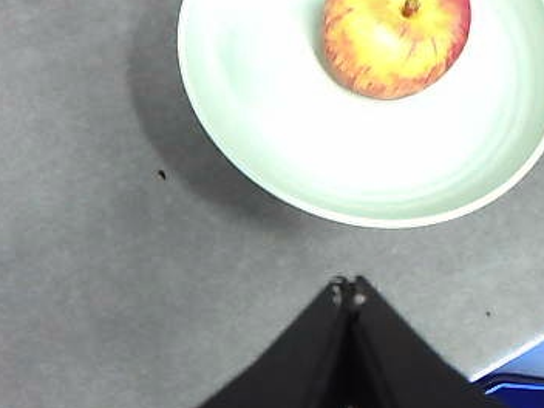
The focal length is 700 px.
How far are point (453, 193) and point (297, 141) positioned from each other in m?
0.082

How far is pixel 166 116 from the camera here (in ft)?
1.186

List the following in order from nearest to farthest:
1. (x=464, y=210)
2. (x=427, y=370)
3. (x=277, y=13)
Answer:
(x=427, y=370)
(x=464, y=210)
(x=277, y=13)

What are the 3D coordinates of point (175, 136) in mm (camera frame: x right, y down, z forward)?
(-48, -34, 358)

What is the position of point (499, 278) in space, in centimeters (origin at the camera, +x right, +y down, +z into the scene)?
(11.1, 3.7, 33.7)

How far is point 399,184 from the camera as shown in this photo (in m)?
0.345

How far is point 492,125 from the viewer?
357 mm

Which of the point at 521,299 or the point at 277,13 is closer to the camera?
the point at 521,299

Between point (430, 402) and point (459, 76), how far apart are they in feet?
1.010

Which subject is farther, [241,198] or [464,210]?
[241,198]

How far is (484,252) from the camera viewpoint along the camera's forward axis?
0.341 meters

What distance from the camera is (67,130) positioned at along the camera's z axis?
357mm

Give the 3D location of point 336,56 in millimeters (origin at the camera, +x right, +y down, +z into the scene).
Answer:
(31, -73, 341)

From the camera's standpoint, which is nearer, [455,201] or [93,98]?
[455,201]

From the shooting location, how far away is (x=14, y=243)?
1.112 feet

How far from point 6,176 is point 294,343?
0.279 meters

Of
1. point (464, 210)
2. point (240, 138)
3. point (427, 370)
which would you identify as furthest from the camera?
point (240, 138)

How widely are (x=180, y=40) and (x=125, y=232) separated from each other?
96 mm

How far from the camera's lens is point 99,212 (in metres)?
0.344

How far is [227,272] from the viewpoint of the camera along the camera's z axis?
1.106ft

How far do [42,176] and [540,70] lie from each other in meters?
0.257

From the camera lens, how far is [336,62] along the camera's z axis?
34.4 centimetres

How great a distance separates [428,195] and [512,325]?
7.3cm
